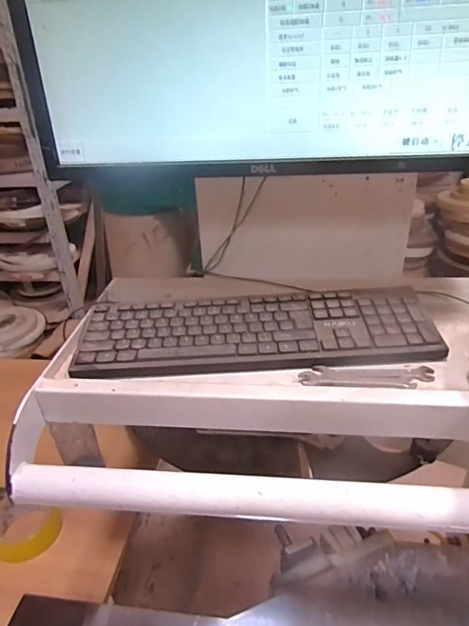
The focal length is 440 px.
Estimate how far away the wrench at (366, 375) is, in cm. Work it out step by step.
Edges: (298, 378), (434, 376)
True size across the view ≈ 15.1 cm
Size in the image = √((434 − 298)² + (378 − 376)²) = 136 px
Depth = focal length × true size ÷ size in the image = 440 × 15.1 ÷ 136 = 48.9 cm
